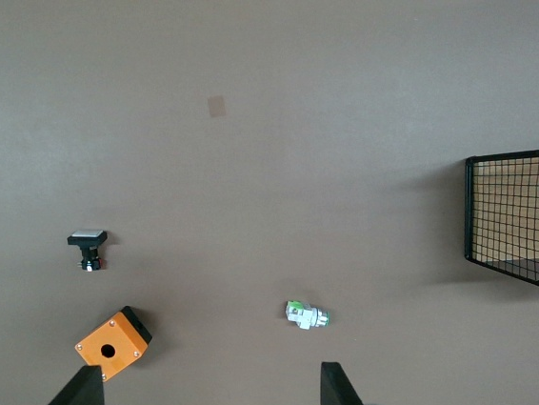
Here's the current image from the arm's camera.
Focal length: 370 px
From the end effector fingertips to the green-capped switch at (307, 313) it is 41cm.
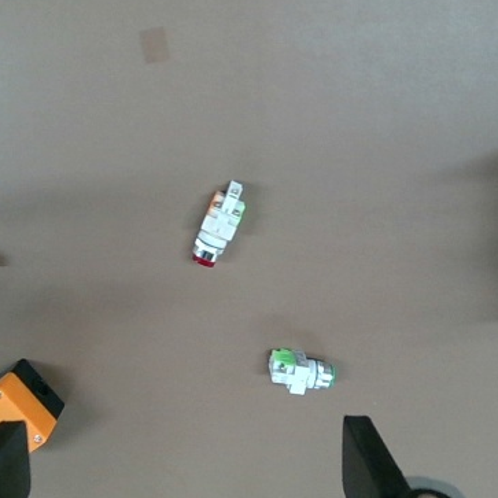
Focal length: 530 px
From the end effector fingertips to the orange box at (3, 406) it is 40cm.
